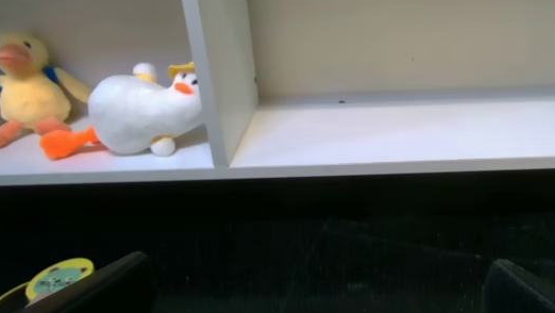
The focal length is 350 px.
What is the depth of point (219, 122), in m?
0.295
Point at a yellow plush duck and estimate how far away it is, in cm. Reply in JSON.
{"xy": [23, 86], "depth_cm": 38.1}
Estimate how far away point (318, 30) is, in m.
0.433
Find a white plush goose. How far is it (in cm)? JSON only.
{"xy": [140, 114], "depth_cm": 31.6}
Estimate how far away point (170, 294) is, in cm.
30.2
